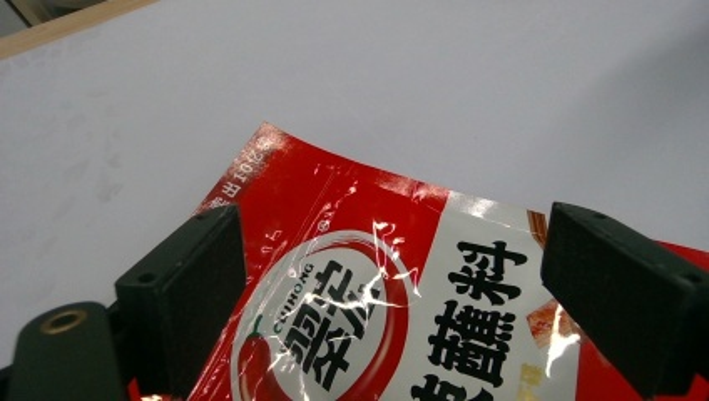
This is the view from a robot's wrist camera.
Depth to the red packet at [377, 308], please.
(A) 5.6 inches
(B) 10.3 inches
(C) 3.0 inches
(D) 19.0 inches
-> A
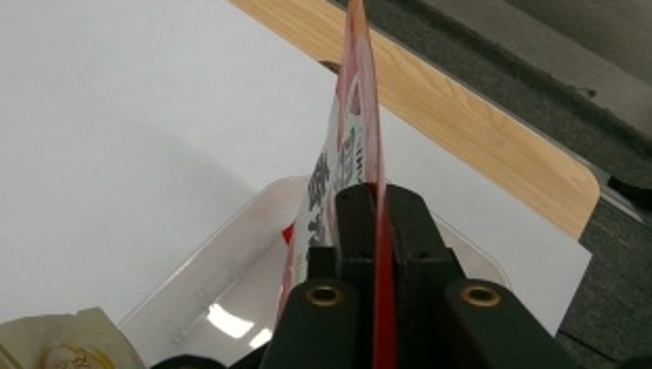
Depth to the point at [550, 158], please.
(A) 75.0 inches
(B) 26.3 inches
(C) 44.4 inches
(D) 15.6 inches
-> D
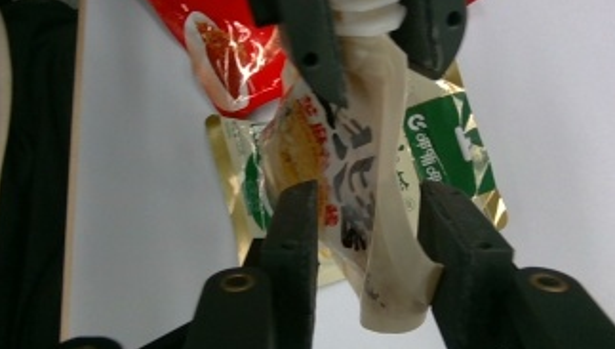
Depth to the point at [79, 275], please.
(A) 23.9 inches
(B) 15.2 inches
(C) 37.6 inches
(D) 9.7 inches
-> D
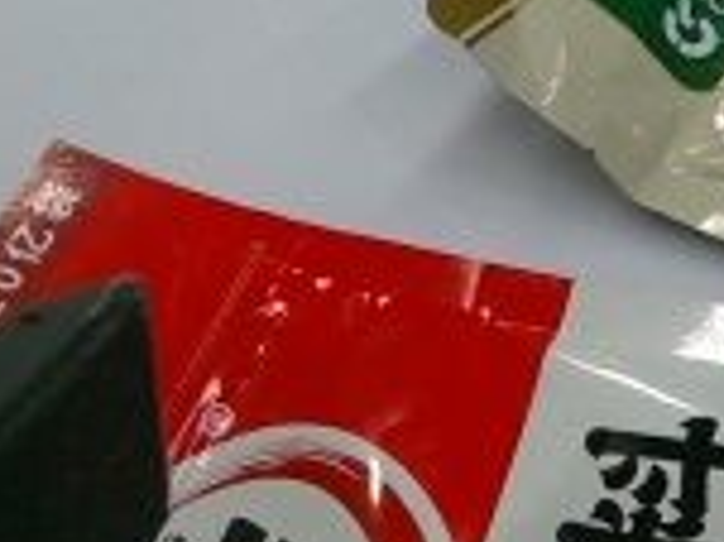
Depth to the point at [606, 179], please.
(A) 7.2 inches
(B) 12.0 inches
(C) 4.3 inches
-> A
